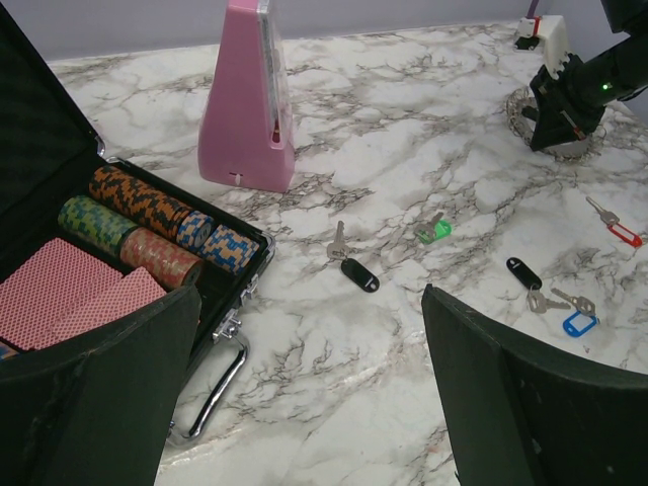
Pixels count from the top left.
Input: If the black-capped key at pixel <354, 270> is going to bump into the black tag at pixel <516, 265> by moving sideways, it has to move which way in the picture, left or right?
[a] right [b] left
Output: [a]
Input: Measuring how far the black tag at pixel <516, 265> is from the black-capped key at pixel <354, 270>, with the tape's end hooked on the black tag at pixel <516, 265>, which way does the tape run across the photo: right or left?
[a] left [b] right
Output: [a]
